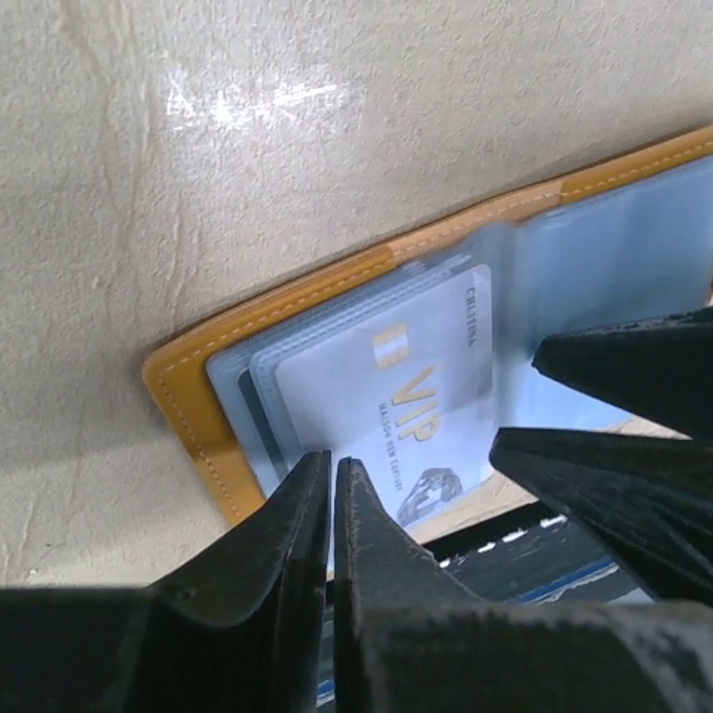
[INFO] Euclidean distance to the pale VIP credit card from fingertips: 2.2 cm
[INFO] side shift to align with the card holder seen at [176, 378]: 3.1 cm left
